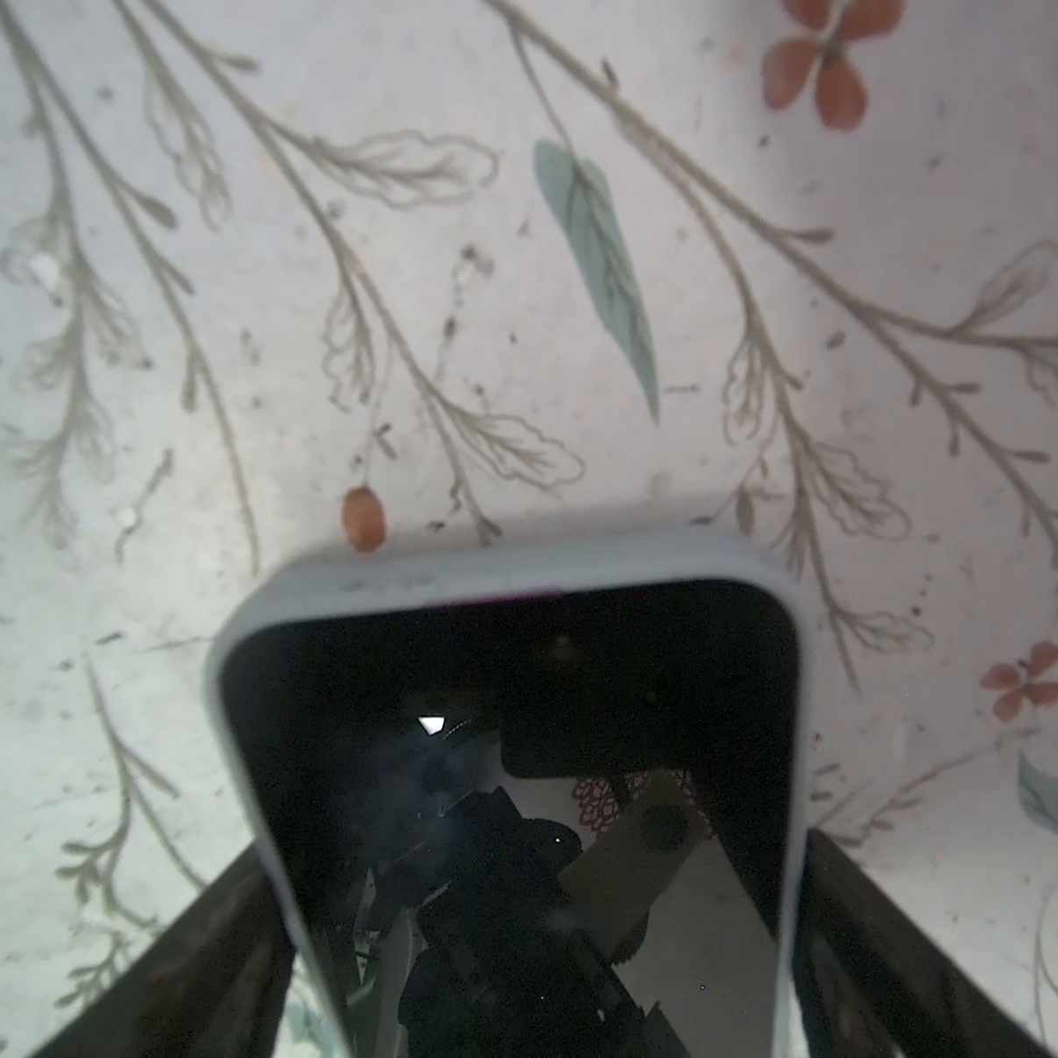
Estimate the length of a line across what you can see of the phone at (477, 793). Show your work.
Actual size ~ 7.1 cm
Edge pixels: (241, 793), (805, 793)
Size in the image = 805 - 241 = 564 px
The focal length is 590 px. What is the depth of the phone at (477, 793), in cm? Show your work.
Depth = focal length * actual size / size in the image = 590 * 7.1 / 564 = 7.4 cm
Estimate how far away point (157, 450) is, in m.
0.069
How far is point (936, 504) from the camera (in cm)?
7.4
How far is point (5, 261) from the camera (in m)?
0.062
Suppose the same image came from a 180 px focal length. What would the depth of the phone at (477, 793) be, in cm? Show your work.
Depth = focal length * actual size / size in the image = 180 * 7.1 / 564 = 2.3 cm
